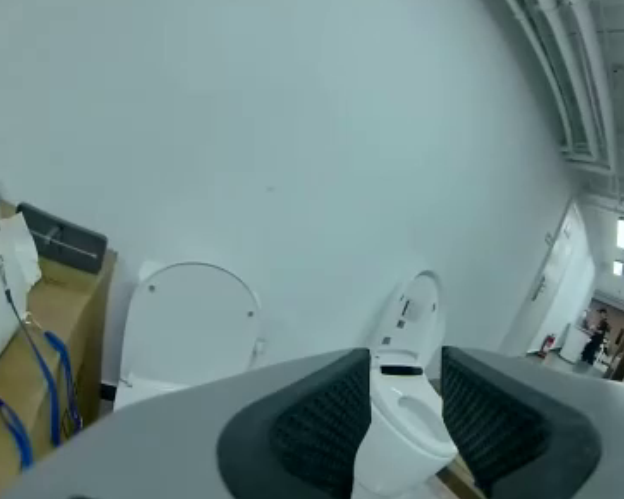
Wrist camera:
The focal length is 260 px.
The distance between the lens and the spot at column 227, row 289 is 78.0 cm.
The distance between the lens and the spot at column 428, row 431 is 104.0 cm.
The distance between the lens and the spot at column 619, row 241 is 215.7 cm.
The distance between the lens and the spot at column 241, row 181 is 90.7 cm.
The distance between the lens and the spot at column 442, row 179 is 119.3 cm.
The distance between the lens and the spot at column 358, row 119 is 95.2 cm.
